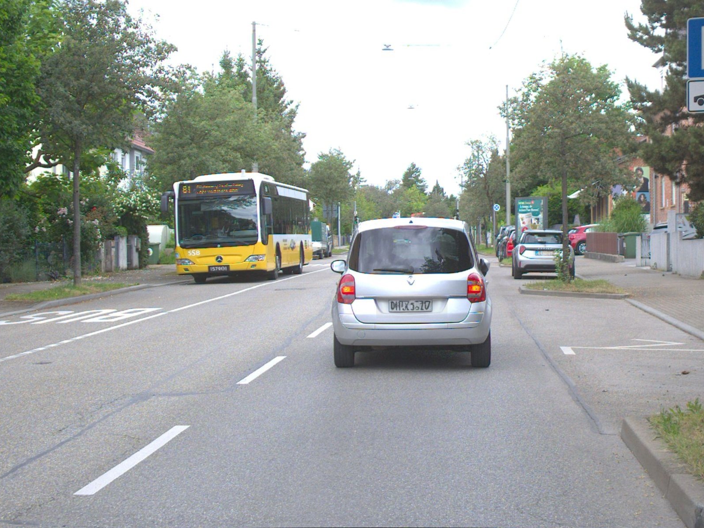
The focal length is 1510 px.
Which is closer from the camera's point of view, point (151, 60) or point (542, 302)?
point (542, 302)

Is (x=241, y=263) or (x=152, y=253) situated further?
(x=152, y=253)

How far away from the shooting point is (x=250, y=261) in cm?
4197

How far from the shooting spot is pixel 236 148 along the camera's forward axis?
51.6 metres

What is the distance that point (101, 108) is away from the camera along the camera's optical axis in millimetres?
34648

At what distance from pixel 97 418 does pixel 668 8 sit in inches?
1310

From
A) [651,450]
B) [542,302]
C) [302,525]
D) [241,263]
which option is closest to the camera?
[302,525]

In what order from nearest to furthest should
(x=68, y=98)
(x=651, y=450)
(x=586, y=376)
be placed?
(x=651, y=450) → (x=586, y=376) → (x=68, y=98)

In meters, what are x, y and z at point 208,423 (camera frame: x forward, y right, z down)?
(11.53, -1.10, 1.21)

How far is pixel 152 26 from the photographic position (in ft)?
117

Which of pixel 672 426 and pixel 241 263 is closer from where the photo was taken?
pixel 672 426

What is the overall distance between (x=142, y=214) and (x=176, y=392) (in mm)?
40863

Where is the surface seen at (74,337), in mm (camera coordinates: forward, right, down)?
(20327, -3731, 980)

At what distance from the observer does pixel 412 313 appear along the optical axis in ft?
48.7

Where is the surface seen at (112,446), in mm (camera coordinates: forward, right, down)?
(10430, -1654, 1252)

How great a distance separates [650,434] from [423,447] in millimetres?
1518

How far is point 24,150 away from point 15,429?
67.6 feet

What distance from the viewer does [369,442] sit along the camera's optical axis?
1036 cm

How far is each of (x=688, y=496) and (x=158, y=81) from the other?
1080 inches

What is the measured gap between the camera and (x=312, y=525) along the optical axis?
25.2 ft

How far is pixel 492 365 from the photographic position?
15185mm

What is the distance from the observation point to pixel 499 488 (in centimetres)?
869

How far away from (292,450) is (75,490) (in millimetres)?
1750
